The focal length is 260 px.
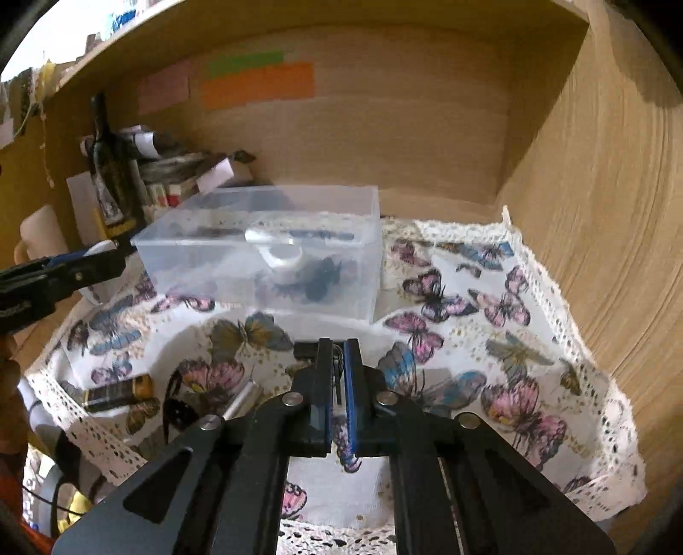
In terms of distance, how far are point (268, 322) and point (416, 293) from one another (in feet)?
0.49

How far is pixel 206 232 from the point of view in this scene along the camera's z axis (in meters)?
0.38

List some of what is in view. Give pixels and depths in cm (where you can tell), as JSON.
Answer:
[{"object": "box", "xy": [273, 260], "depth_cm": 21.0}, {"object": "metal cylinder", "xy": [241, 401], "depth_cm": 15.9}, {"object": "battery", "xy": [118, 392]}]

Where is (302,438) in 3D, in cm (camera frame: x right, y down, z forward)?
(-0.9, 4.5, 6.6)

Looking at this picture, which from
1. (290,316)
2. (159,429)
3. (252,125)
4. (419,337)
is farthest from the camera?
(252,125)

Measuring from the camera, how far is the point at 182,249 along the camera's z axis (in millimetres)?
215

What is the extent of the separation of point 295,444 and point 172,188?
0.43 metres

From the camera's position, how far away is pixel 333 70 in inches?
12.08

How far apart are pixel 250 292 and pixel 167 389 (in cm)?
11.8

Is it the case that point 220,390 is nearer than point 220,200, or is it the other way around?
point 220,390

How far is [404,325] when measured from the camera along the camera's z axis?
227 millimetres

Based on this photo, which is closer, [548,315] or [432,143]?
[548,315]

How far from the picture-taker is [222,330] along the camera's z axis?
0.22m

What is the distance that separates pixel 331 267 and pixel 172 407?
158 millimetres

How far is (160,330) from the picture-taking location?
8.62 inches

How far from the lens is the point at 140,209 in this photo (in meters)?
0.34

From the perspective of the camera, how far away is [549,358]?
0.569ft

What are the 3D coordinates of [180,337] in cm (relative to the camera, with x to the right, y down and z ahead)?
(-14.6, 5.1, 21.4)
